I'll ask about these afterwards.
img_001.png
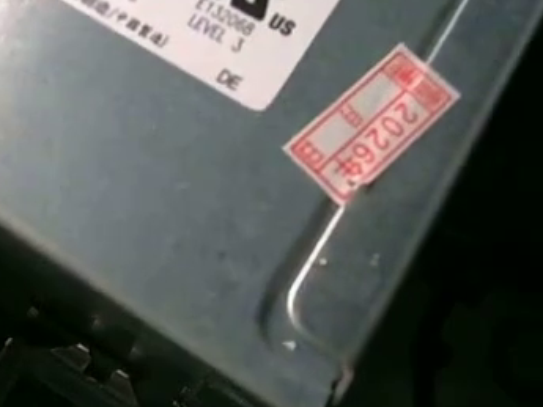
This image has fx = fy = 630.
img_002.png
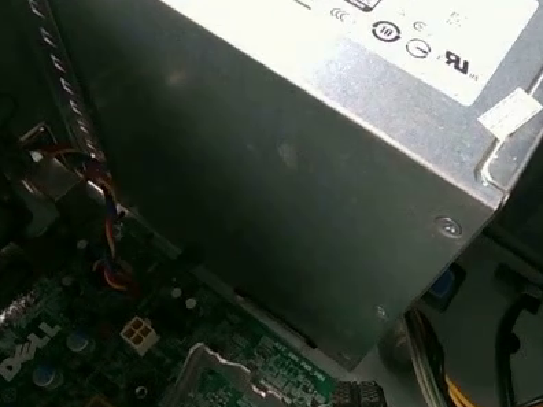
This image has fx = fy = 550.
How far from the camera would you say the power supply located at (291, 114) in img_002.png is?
I'd say 123 mm.

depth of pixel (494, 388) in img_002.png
Pixel (494, 388) in img_002.png sits about 236 mm away.

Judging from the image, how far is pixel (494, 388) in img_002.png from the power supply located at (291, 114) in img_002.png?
Just about 181 mm.

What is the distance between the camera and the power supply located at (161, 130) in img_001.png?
Depth: 51 mm.

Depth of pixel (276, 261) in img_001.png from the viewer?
Around 49 mm.

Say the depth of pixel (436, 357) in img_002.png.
About 212 mm from the camera.

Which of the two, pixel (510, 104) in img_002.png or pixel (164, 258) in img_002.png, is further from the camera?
Pixel (164, 258) in img_002.png is more distant.

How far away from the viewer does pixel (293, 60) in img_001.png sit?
I'd say 54 mm.

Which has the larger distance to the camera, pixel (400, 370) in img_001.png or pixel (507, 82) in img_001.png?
Pixel (400, 370) in img_001.png lies farther out.

